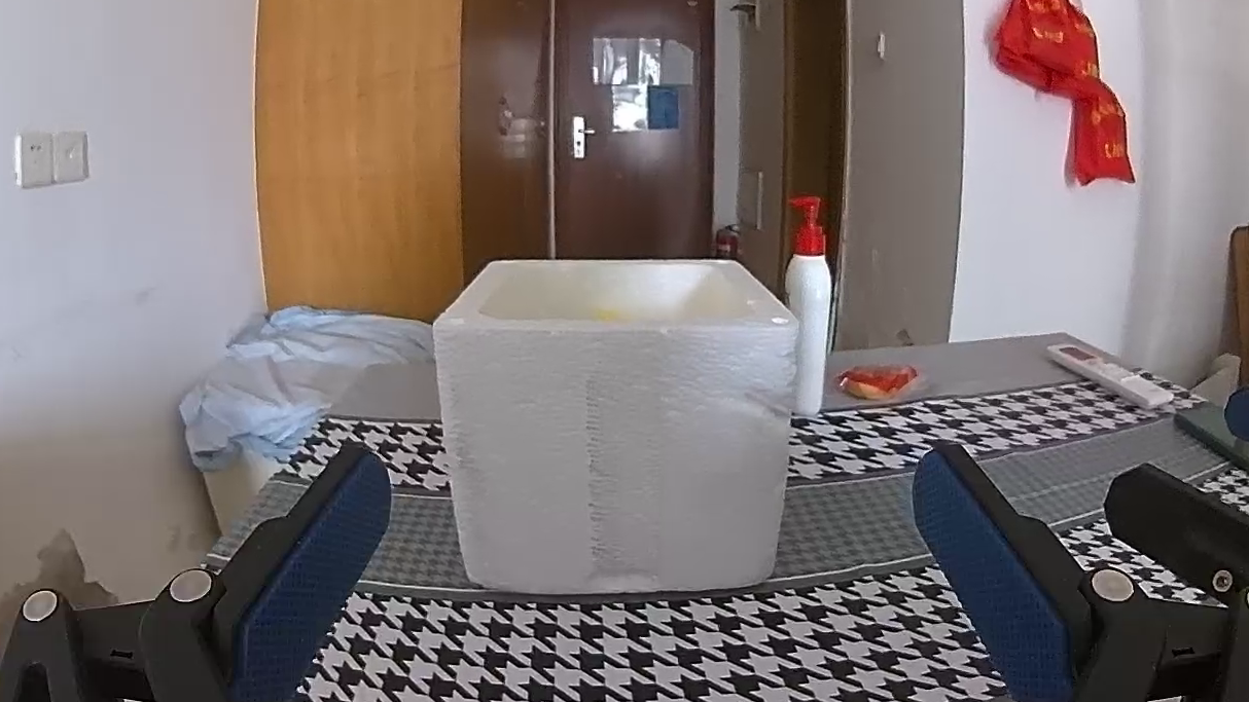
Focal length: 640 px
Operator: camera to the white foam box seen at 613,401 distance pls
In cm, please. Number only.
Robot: 30
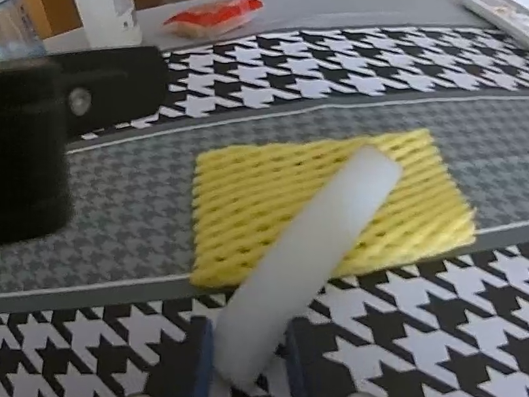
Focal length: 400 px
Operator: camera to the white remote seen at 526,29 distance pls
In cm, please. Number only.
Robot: 26
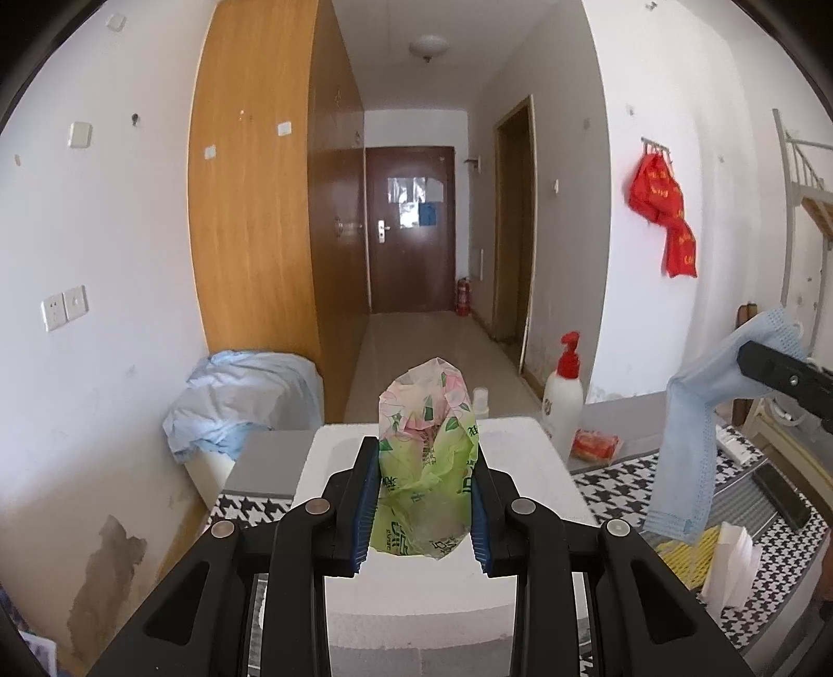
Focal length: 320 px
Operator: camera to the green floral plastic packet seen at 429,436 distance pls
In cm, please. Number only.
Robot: 11
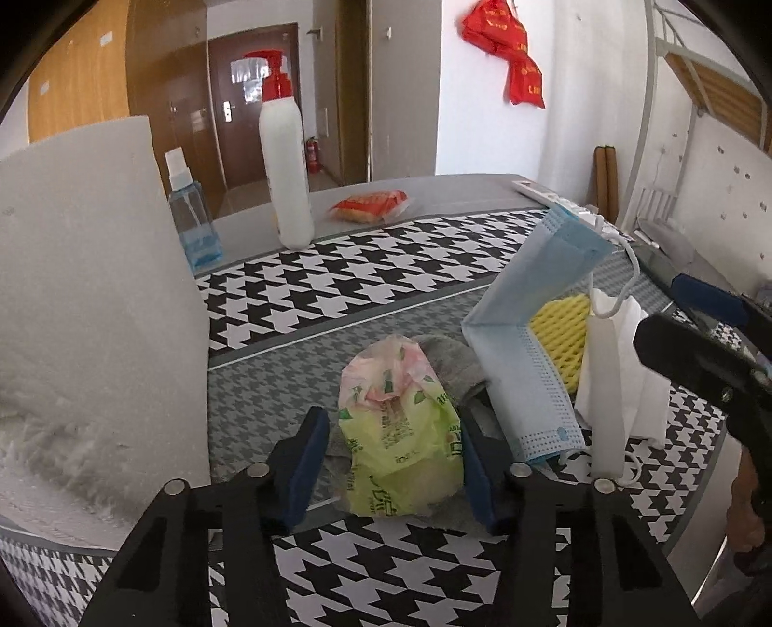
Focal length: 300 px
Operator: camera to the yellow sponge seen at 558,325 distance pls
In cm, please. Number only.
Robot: 18
